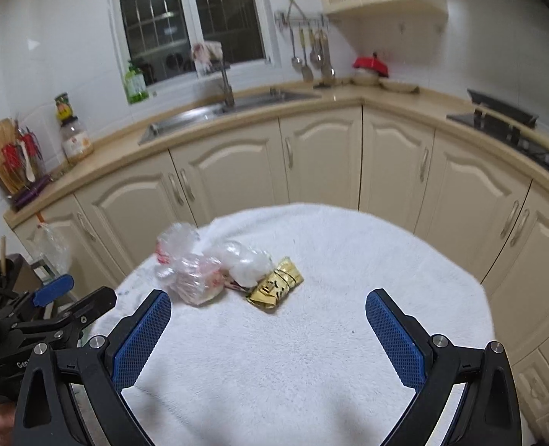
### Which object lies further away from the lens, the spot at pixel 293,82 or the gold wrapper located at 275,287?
spot at pixel 293,82

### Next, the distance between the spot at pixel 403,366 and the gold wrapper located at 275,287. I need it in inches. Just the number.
8.5

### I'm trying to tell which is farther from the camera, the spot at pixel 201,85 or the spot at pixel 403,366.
spot at pixel 201,85

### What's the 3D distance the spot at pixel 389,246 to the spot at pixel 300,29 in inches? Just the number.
59.2

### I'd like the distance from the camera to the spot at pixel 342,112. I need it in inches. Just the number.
36.8

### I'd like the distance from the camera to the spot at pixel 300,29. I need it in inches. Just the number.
44.4

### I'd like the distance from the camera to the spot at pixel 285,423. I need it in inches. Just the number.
6.5

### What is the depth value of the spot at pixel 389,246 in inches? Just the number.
12.9

